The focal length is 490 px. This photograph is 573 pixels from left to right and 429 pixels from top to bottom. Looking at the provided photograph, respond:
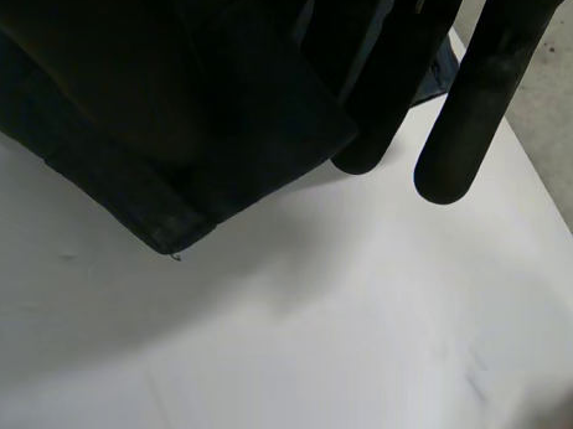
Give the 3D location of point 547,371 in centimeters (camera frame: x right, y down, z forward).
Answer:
(16.4, 9.9, 30.9)

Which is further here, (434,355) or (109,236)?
(434,355)

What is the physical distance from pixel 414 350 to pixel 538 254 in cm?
24.8

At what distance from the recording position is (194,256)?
157 millimetres

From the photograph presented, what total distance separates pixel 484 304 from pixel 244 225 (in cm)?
17.4

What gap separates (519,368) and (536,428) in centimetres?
3.1

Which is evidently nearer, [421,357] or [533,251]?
[421,357]

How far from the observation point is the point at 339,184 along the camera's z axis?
23.0 centimetres

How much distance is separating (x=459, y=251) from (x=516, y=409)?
0.088 meters

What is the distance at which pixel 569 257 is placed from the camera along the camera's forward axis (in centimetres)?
48.1

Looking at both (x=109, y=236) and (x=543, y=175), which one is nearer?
(x=109, y=236)

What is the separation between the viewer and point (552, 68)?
0.533 m

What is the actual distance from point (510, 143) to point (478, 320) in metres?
0.322

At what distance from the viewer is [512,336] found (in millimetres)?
293

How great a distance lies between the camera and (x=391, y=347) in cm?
20.3

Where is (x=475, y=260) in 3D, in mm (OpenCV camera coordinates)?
(116, 28, 301)

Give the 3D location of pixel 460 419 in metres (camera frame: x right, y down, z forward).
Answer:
(0.076, 0.090, 0.217)

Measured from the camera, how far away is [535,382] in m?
0.288

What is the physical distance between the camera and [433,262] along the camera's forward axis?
0.849 feet

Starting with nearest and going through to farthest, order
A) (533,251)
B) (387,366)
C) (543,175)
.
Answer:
(387,366) → (533,251) → (543,175)

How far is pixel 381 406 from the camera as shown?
18.5cm

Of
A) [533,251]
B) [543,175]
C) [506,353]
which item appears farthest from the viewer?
[543,175]

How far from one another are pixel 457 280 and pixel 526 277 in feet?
0.392
